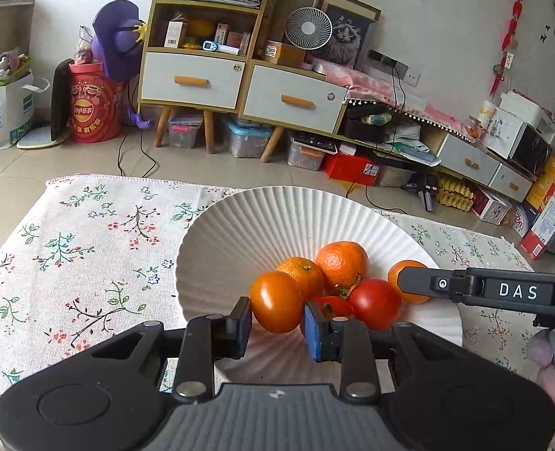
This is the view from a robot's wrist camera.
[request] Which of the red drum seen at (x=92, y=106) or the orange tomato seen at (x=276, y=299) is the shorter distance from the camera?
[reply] the orange tomato
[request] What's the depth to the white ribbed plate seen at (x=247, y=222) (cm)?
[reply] 21.4 centimeters
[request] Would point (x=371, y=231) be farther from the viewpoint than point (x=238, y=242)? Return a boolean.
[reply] true
